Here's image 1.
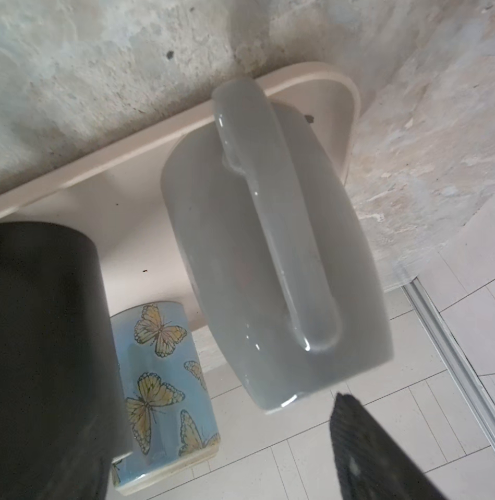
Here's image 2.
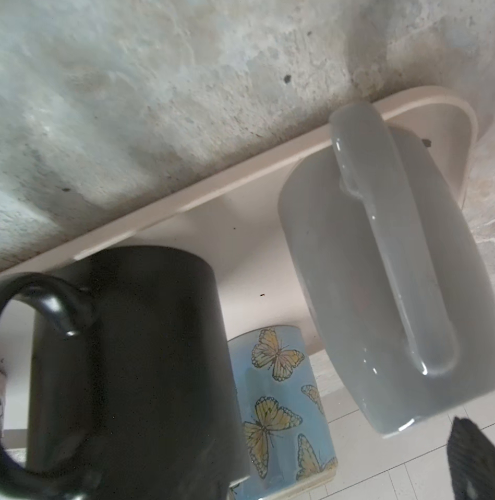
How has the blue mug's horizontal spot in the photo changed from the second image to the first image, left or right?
Left

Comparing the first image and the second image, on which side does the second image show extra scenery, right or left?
Left

